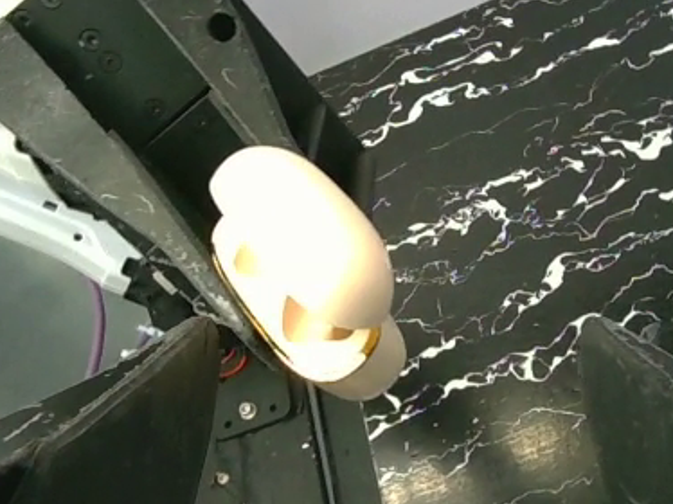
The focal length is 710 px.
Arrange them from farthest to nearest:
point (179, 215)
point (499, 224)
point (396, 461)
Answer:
point (499, 224) → point (396, 461) → point (179, 215)

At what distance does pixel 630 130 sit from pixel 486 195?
133 mm

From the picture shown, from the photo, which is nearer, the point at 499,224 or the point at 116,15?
the point at 116,15

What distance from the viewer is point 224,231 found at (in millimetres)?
165

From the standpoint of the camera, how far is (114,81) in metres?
0.212

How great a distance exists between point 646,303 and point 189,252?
0.421 metres

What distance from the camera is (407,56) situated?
0.708m

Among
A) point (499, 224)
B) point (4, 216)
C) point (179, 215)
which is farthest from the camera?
point (499, 224)

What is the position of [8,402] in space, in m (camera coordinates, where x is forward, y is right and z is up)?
(0.685, -0.304, -0.139)

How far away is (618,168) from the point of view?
56.1 cm

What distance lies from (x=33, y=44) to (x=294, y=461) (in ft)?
1.339

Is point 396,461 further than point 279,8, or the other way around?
point 279,8

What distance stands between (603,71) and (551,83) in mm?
47

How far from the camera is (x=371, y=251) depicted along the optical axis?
0.439 ft

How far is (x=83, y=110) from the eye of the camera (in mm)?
194

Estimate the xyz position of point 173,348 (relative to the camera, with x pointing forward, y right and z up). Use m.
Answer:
(0.124, -0.028, -0.016)

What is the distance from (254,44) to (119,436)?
12.9 centimetres

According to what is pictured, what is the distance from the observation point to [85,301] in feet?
2.331

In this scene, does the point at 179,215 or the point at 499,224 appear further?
the point at 499,224

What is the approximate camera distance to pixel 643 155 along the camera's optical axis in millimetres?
557

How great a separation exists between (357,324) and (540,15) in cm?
62.0

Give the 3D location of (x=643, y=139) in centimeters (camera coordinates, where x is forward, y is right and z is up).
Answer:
(56.4, 25.6, 9.4)

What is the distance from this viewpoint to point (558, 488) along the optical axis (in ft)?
1.529
